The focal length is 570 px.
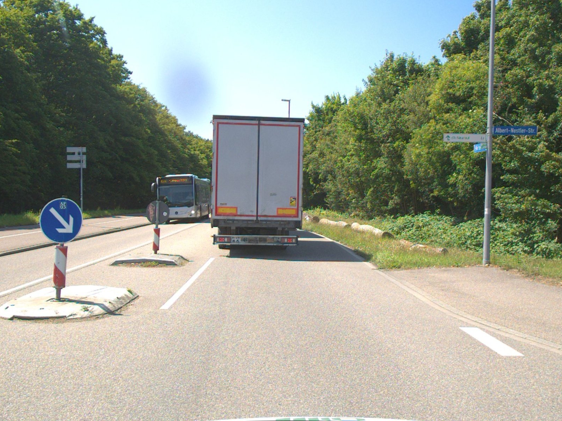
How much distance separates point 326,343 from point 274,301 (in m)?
2.48

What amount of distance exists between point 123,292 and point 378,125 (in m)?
31.1

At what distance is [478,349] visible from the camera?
6.09 m

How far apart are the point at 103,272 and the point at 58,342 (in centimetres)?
617

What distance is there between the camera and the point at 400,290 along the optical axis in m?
10.3

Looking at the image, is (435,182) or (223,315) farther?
(435,182)

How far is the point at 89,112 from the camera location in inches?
2386

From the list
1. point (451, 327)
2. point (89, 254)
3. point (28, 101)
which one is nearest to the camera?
point (451, 327)

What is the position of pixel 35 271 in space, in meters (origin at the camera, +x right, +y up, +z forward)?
(-5.42, -1.29, 12.60)

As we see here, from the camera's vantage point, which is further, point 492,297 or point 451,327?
point 492,297

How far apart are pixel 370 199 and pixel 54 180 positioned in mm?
26854

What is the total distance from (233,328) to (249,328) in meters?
0.26

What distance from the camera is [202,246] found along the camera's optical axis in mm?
19131

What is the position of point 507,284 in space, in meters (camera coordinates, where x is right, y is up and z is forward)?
(4.21, -1.31, 10.50)

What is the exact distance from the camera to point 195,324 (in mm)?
7138

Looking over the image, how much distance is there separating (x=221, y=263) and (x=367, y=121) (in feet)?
82.9

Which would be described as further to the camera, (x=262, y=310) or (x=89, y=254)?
(x=89, y=254)

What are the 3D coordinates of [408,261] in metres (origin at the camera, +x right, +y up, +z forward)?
(3.12, -1.19, 13.87)

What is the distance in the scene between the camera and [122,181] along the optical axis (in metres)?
55.8

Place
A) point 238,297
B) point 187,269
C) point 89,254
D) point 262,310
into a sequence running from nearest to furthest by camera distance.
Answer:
point 262,310 → point 238,297 → point 187,269 → point 89,254

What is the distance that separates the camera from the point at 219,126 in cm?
1535

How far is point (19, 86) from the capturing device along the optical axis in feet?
135

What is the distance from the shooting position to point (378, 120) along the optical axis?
35382 mm
